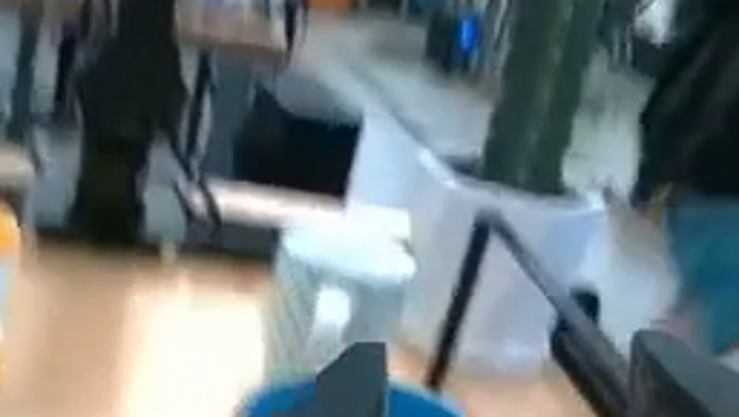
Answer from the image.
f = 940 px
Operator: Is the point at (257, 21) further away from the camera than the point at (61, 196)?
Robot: yes
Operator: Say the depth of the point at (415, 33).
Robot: 198.9 in
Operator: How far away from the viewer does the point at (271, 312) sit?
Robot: 23.2 in
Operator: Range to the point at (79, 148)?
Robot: 30.5 in
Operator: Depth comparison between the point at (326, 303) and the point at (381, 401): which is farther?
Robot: the point at (326, 303)
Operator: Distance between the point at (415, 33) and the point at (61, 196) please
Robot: 173.2 in
